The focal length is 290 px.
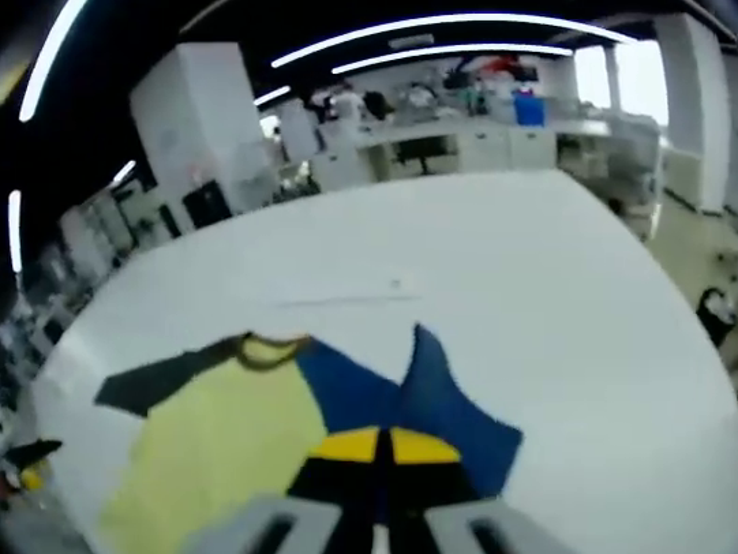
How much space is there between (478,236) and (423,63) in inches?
244.62

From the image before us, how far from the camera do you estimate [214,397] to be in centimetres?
33.2

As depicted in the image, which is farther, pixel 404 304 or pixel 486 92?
pixel 486 92

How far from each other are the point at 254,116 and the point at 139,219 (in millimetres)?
2862

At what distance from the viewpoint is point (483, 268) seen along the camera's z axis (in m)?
0.432

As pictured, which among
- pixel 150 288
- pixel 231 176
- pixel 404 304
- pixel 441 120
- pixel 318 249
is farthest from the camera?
pixel 441 120

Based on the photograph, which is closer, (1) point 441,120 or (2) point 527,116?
(2) point 527,116

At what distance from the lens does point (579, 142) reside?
206.0cm

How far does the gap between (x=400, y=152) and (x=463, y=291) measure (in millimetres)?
3015

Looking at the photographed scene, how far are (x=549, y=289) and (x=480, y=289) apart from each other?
0.339ft

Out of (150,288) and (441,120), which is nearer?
(150,288)

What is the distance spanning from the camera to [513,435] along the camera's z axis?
20.1 centimetres

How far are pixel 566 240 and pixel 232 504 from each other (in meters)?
0.636

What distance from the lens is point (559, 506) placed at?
13.6 cm

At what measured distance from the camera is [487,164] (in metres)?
1.974

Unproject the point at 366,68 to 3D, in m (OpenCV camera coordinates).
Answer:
(-0.098, -4.515, 4.996)

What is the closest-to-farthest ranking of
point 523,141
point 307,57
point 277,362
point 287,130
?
point 277,362 < point 523,141 < point 287,130 < point 307,57

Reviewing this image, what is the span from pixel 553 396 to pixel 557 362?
0.046 meters

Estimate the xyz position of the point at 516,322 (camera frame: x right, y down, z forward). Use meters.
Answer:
(0.185, 0.056, 0.323)

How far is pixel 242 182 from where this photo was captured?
2639 mm

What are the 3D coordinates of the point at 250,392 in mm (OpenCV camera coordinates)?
(-156, 148, 329)

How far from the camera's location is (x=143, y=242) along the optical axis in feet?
12.376

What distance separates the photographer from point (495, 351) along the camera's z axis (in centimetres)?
29.8
